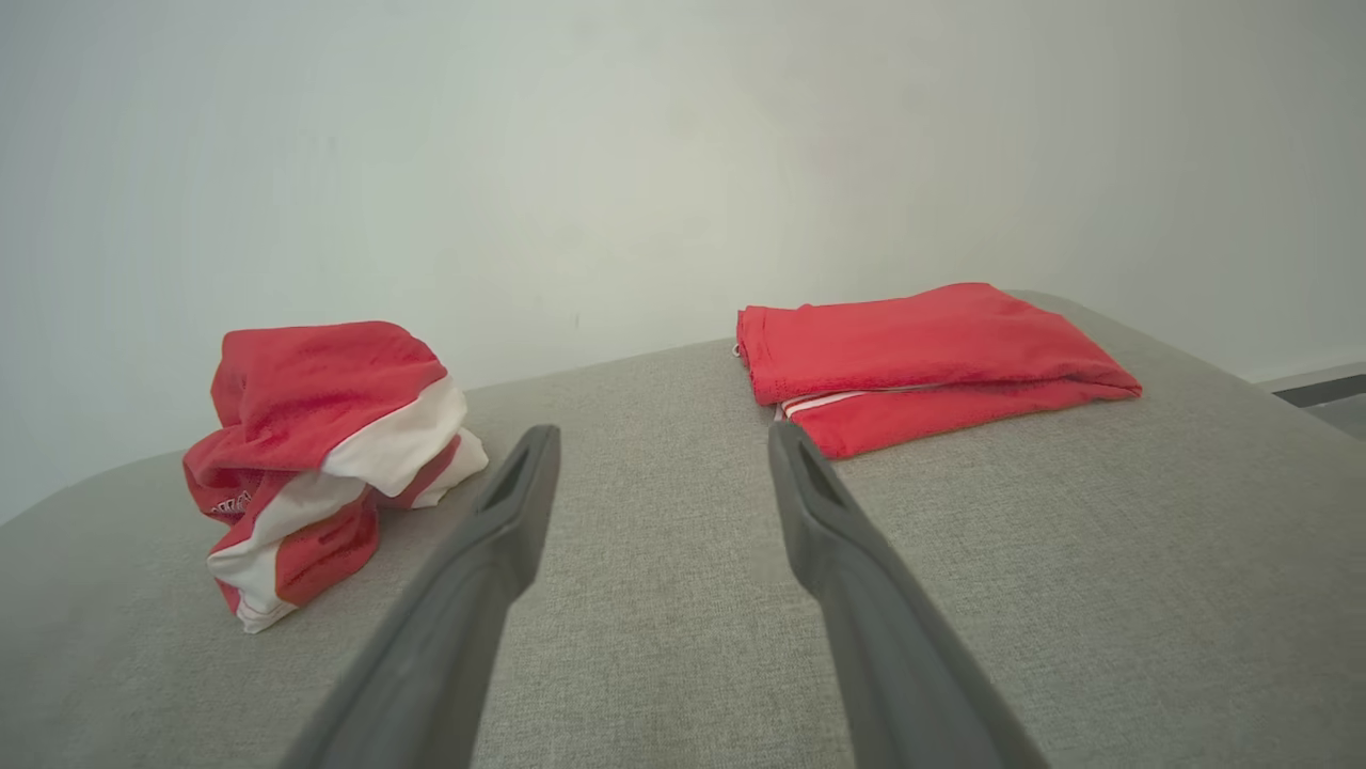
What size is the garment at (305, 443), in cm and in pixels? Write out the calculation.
Real size ≈ 15.1 cm
Endpoints: (201, 510), (437, 360)
Apparent size = sqrt((437 - 201)^2 + (510 - 360)^2) = 280 px
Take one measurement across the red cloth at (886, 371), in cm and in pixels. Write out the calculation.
Real size ≈ 20.7 cm
Endpoints: (752, 386), (1100, 349)
Apparent size = sqrt((1100 - 752)^2 + (386 - 349)^2) = 350 px
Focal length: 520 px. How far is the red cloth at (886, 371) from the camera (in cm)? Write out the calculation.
Distance = focal length * real size / apparent size = 520 * 20.7 / 350 = 30.8 cm
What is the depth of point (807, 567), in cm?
8.6
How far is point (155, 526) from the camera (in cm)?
36.1
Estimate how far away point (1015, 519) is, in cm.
22.9
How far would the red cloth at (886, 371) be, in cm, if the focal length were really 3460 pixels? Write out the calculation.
Distance = focal length * real size / apparent size = 3460 * 20.7 / 350 = 204.6 cm
